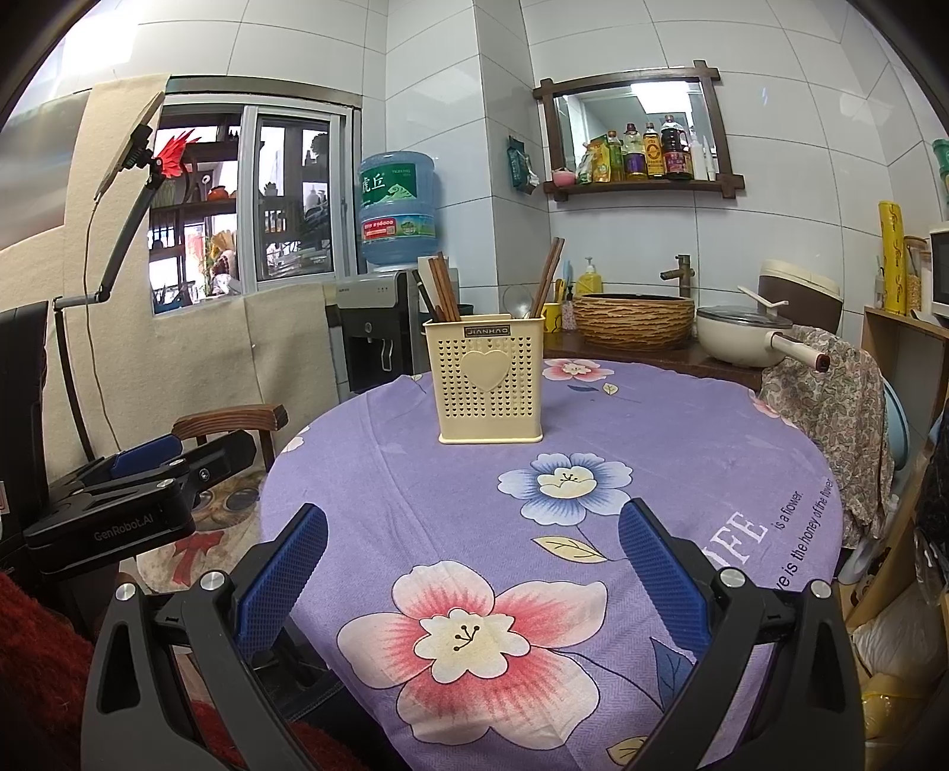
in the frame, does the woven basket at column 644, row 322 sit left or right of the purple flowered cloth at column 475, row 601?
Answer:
right
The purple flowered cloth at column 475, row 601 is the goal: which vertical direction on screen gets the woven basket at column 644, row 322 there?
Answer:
down
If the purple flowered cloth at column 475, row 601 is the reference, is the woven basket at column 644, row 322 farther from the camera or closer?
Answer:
farther
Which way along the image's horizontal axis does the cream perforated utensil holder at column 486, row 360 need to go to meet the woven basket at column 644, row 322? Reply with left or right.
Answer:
right
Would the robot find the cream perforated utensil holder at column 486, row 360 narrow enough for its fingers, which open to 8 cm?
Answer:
Nope.
